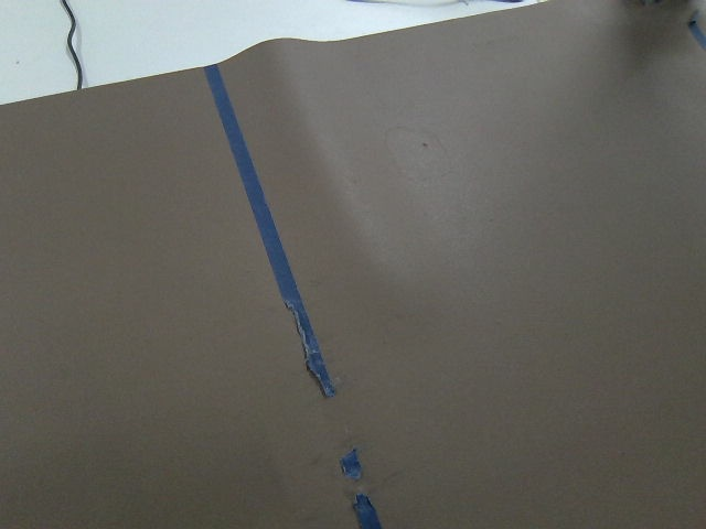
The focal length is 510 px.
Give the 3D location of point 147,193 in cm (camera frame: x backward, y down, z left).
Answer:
(-31.9, -4.6, 12.8)

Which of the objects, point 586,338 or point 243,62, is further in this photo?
point 243,62

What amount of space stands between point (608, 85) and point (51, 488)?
44.7 cm

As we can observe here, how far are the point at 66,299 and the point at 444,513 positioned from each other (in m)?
0.228

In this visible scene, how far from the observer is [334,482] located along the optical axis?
24.8 centimetres

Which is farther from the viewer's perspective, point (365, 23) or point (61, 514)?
point (365, 23)

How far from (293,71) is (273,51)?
0.081ft

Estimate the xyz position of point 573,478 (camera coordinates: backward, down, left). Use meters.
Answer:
(-0.256, 0.106, -0.110)

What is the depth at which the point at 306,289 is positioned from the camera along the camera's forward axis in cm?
29.5

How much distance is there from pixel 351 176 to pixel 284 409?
155 mm

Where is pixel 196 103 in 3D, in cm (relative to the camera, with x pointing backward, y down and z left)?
(-35.8, -11.5, 10.9)

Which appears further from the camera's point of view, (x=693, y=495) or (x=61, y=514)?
(x=693, y=495)

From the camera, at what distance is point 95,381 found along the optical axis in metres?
0.263

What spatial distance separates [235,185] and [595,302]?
0.758ft

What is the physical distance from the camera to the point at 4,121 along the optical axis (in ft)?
1.108

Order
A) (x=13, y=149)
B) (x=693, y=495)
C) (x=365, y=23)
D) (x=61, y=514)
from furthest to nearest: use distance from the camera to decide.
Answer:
(x=365, y=23), (x=13, y=149), (x=693, y=495), (x=61, y=514)

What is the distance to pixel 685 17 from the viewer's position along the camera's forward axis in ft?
1.460

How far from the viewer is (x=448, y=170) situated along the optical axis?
345 millimetres

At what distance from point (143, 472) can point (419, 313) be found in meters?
0.163

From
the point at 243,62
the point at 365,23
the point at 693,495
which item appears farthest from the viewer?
the point at 365,23

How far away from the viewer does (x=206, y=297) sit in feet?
0.949

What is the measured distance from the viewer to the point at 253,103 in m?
0.361

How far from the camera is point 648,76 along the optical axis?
40.5 centimetres
